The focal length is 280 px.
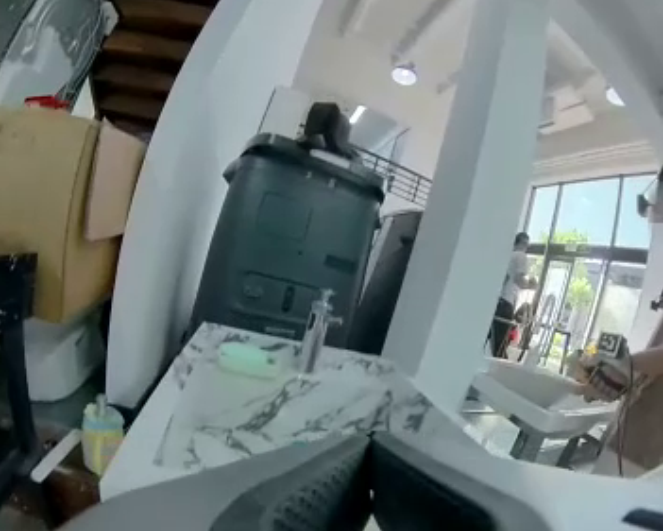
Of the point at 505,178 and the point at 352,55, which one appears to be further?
the point at 352,55

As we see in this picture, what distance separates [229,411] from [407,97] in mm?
6639

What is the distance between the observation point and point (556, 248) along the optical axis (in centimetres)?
530.0

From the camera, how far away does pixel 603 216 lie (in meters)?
4.40

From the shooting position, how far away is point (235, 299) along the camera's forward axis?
868 mm

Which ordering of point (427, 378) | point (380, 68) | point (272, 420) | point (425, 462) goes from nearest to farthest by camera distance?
1. point (425, 462)
2. point (272, 420)
3. point (427, 378)
4. point (380, 68)

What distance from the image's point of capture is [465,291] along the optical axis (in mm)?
704

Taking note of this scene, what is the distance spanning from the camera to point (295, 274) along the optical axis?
2.988 ft

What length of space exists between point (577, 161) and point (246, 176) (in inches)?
284.73

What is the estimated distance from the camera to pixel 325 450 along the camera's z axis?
0.275 ft

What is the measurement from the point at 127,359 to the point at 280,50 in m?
1.89

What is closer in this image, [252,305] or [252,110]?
[252,305]

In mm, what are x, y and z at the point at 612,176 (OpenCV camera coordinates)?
(5870, -2120, 4291)

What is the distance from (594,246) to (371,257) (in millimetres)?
6060

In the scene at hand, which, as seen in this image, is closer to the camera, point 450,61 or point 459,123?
point 459,123

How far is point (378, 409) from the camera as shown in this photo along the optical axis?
0.56 metres

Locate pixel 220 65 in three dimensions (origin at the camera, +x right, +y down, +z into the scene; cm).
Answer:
(-34.4, -60.5, 76.2)

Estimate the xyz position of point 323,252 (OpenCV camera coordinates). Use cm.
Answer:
(-2.5, -4.4, 93.5)

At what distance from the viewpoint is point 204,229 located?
1286 millimetres

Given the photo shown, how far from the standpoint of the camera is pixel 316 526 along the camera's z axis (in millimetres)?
64

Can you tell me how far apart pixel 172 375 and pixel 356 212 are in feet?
2.53

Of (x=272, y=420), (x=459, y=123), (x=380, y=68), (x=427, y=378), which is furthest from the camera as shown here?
(x=380, y=68)

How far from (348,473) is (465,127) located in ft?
3.15
